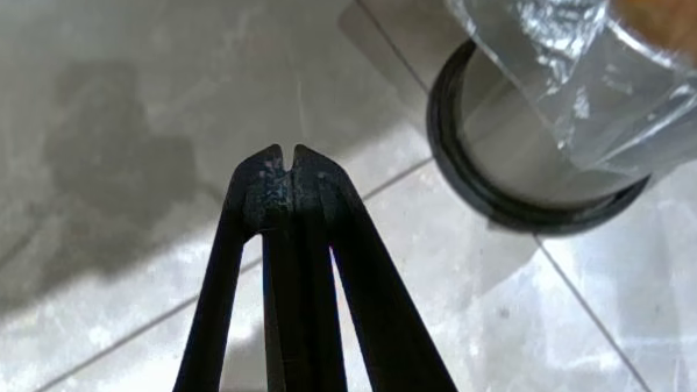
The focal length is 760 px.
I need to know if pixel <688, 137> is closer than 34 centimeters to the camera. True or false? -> False
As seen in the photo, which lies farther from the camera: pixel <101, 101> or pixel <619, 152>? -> Pixel <101, 101>
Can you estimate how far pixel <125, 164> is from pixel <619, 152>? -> 48.0 centimeters
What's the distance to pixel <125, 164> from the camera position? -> 77.0 centimeters
